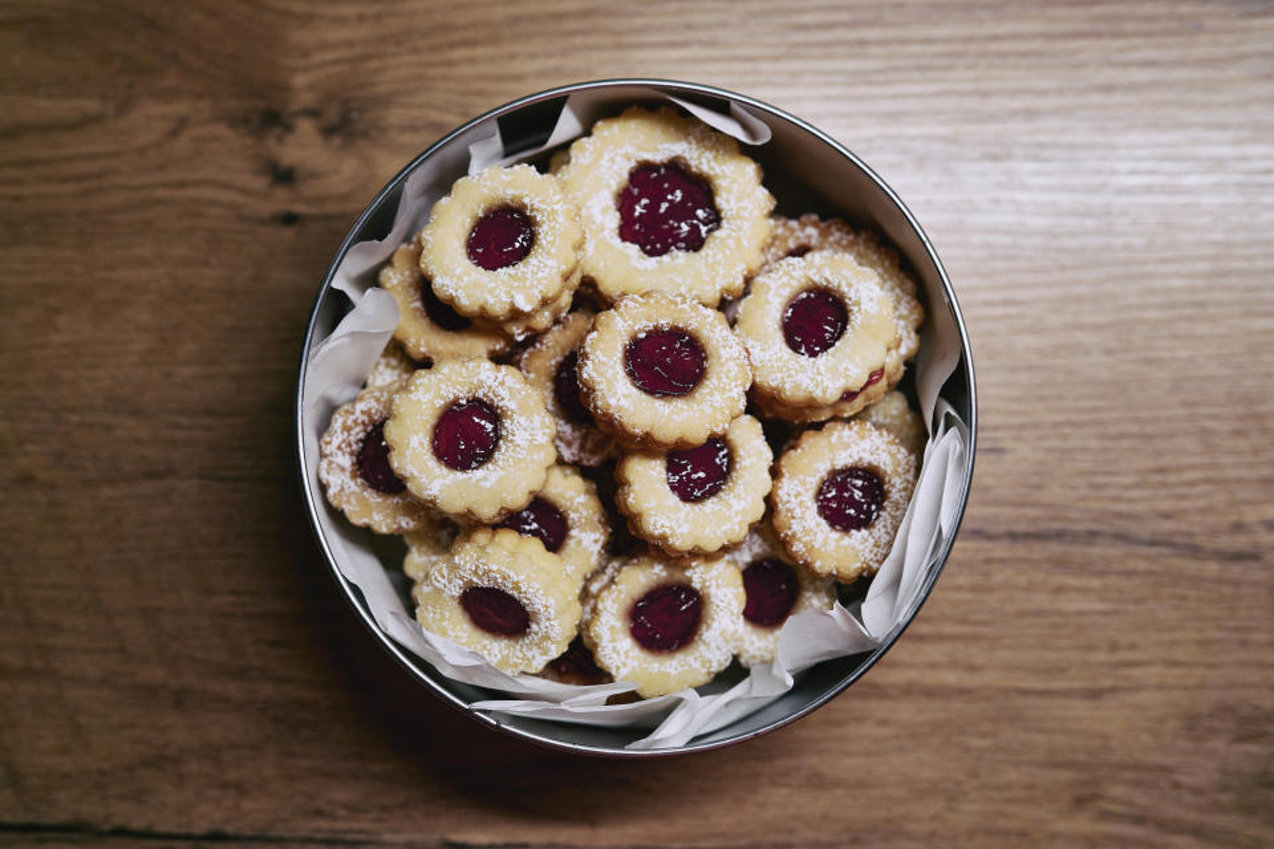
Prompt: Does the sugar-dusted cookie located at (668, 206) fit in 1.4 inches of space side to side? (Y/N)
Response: N.

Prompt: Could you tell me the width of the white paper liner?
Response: 7.4 inches.

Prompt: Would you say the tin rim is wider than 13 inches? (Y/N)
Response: N.

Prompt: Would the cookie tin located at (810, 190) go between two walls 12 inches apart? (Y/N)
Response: Y.

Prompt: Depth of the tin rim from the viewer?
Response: 13.6 inches.

